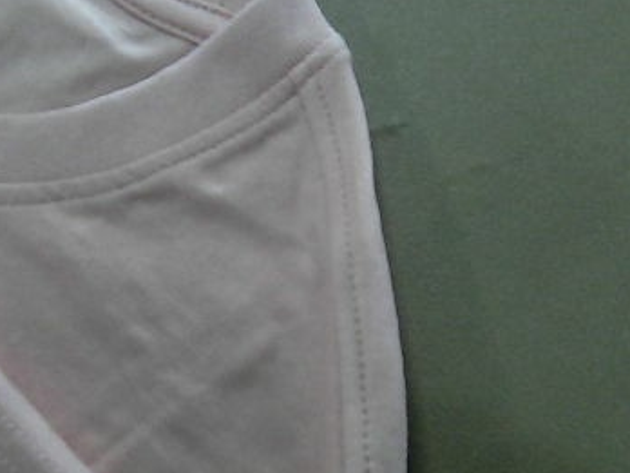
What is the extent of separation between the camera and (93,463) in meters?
0.168

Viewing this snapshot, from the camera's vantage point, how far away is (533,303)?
17.0cm

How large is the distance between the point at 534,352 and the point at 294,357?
0.157 feet

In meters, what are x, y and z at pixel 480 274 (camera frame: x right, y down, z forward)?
(0.033, 0.008, 0.172)

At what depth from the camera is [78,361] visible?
0.173 meters

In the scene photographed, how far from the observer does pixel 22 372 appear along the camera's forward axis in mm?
174

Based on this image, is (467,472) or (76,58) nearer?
(467,472)

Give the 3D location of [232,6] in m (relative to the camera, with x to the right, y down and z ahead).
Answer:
(-0.018, -0.050, 0.186)

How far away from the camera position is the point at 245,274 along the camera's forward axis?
17.4 centimetres

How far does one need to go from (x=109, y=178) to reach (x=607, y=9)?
0.111m

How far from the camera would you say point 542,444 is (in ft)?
0.538

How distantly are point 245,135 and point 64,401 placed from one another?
0.224 ft

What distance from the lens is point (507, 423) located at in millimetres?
165

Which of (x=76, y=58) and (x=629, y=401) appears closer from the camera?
(x=629, y=401)

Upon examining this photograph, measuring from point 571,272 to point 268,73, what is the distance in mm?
75

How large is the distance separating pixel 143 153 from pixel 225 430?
0.062m

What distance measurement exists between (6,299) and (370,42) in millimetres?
96

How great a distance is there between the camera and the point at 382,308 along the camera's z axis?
171 millimetres

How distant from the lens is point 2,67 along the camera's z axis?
0.614ft

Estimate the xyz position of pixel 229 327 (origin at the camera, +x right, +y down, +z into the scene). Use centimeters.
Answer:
(-1.8, 1.9, 17.2)
